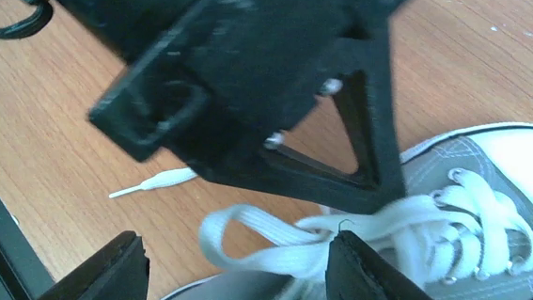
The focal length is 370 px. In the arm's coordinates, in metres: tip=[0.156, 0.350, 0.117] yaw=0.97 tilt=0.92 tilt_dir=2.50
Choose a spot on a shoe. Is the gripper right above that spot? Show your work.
Shoe: at (459, 236)
Spot straight below the gripper: (230, 271)
Gap right in the image ≈ 0.091 m
Gap up in the image ≈ 0.013 m
Image right, in the arm's axes = (cos(yaw), sin(yaw)) = (cos(0.97), sin(0.97)) = (0.565, 0.825)
Image up, in the arm's axes = (-sin(yaw), cos(yaw)) = (-0.825, 0.565)
Move = gap right × image right + gap up × image up = 0.091 × (0.565, 0.825) + 0.013 × (-0.825, 0.565) = (0.041, 0.082) m
Goal = tip + move = (0.156, 0.350) + (0.041, 0.082) = (0.197, 0.432) m
Length of the move = √(0.041² + 0.082²) = 0.092 m
Lined up (within 0.02 m)? 0.092 ≥ 0.02, so no
